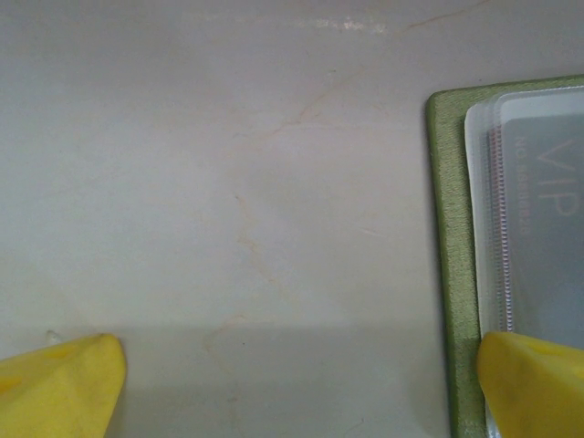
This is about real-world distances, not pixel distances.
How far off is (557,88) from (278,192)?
0.082 m

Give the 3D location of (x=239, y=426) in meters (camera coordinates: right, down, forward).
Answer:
(-0.015, 0.057, 0.098)

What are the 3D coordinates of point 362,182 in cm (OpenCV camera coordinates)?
(1.9, -1.0, 9.8)

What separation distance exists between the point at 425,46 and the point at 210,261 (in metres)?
0.083

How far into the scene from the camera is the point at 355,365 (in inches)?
3.93

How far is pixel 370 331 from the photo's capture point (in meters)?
0.100

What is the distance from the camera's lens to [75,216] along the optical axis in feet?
0.302

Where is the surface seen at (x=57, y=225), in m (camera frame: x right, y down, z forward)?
(-0.061, 0.002, 0.092)

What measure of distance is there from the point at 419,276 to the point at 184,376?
70 mm

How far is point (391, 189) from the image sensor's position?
9.9 centimetres

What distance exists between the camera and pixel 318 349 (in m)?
0.099

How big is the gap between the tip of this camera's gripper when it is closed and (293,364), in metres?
0.007

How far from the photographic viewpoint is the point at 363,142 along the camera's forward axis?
3.84 inches

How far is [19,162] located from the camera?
0.090 metres

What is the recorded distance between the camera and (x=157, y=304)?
0.095 metres

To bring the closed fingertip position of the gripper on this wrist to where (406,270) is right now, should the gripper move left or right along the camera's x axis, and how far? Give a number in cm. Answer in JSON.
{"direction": "right", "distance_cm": 3.0}

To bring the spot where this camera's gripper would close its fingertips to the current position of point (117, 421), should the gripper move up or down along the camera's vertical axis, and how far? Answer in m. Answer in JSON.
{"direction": "down", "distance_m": 0.019}

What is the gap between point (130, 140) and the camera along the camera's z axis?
9.2cm

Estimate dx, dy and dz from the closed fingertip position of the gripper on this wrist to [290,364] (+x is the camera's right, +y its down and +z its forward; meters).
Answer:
(-0.002, 0.005, 0.005)

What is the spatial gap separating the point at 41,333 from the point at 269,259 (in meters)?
0.062

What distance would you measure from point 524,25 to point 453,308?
0.082 metres

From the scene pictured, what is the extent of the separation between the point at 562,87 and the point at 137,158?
11.6cm
